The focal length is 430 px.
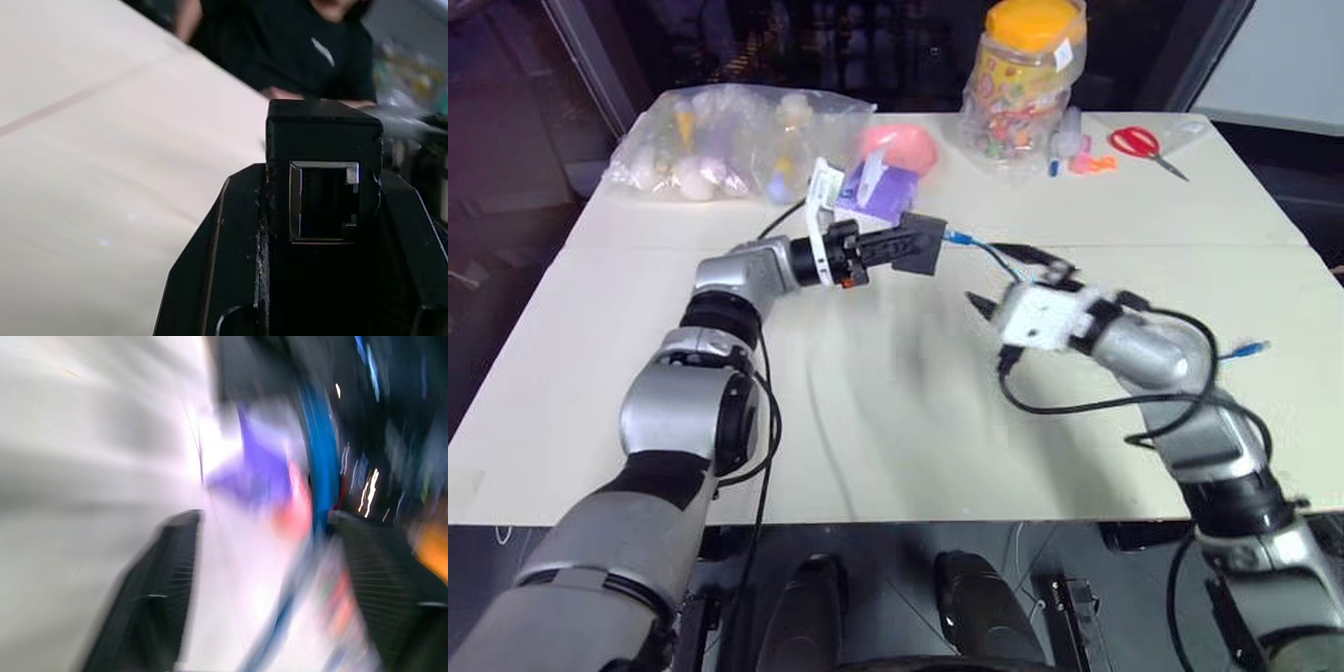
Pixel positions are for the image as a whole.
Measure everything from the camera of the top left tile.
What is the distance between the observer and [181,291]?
66 millimetres

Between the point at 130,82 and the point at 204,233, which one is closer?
the point at 204,233

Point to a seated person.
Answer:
(317, 33)

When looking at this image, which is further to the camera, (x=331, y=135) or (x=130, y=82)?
(x=130, y=82)

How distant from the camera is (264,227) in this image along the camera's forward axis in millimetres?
79

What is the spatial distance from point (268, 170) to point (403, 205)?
0.086 feet

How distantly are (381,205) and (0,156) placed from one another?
0.858ft

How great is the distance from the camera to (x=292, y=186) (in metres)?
0.079

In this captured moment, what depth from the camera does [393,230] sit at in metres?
0.073

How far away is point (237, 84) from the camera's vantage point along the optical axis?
65.3 cm

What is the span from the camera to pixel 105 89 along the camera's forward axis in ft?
1.393

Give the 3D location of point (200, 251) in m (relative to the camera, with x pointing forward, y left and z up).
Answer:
(0.075, 0.004, -0.014)

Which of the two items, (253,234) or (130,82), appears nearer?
(253,234)

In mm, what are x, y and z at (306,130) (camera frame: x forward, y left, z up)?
(79, -15, 7)

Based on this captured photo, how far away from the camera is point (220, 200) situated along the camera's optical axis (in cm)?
8.7

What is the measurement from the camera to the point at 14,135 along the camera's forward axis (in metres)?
0.303

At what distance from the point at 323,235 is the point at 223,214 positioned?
0.062ft
